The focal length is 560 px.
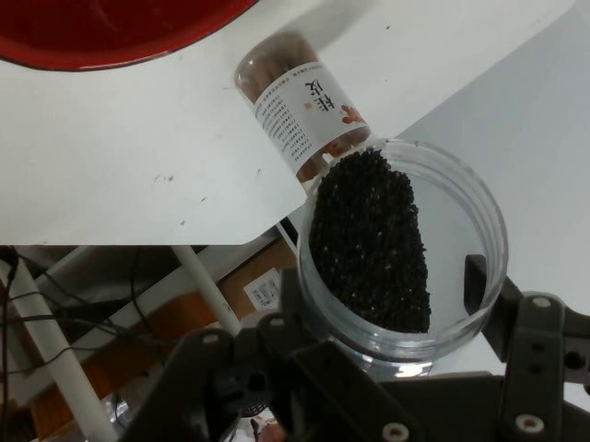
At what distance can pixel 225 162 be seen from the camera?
538 millimetres

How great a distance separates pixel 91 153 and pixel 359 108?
331 millimetres

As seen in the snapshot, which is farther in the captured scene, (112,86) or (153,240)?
(153,240)

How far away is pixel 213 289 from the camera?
1.256 meters

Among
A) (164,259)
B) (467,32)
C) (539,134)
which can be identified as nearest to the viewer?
(467,32)

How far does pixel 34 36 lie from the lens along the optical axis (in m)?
0.191

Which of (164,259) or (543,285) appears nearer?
(543,285)

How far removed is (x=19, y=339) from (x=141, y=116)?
1290 millimetres

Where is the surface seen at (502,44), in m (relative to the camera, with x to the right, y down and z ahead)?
(0.271, -0.232, 0.738)

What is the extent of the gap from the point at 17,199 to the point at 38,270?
1.129m

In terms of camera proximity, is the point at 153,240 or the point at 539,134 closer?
the point at 153,240

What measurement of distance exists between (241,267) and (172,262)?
0.192 meters

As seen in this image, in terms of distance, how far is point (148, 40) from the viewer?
22.4 centimetres

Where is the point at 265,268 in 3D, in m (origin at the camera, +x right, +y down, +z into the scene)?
(-0.078, 0.125, 1.452)

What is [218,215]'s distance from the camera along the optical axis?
0.674 meters

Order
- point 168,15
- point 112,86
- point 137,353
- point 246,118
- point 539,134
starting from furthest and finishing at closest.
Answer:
point 137,353, point 539,134, point 246,118, point 112,86, point 168,15

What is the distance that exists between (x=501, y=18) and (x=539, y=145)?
1.118 feet

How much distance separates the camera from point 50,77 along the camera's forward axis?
298 millimetres

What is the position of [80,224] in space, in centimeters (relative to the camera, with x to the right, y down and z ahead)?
(-18.2, 0.3, 47.5)

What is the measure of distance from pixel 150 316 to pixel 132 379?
177 mm

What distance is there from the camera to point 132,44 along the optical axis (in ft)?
0.724

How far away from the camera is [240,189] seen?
2.082 feet

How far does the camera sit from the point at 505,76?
93.4 cm
